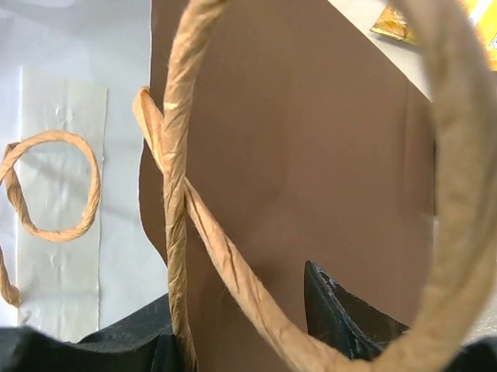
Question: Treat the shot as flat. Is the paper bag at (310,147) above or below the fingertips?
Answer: above

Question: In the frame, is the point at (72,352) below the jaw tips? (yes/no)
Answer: yes

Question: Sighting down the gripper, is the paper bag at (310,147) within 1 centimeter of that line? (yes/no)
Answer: no

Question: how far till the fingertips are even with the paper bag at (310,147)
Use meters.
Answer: around 0.056 meters

